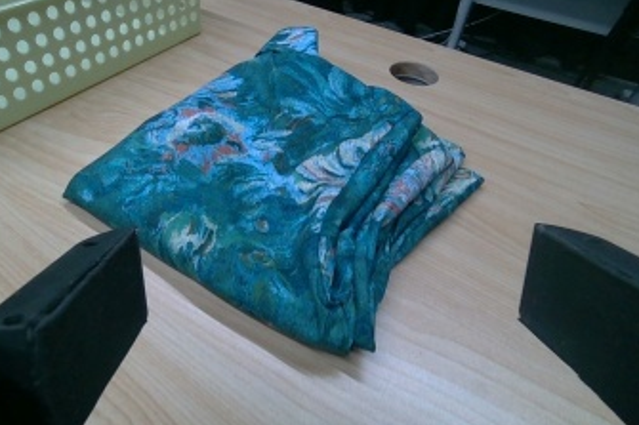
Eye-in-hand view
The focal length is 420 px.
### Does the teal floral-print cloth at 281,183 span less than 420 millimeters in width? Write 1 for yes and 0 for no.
1

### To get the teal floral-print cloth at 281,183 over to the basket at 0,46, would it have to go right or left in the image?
Left.

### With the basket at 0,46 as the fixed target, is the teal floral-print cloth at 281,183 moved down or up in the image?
Up.

